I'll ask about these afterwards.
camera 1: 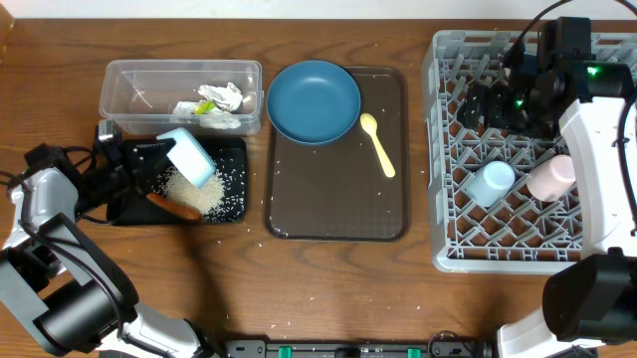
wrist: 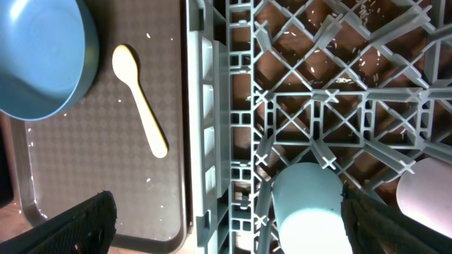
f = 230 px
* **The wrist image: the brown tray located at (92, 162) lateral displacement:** left: 200 mm
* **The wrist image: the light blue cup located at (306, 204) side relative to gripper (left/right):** right
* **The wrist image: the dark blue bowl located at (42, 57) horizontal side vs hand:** left
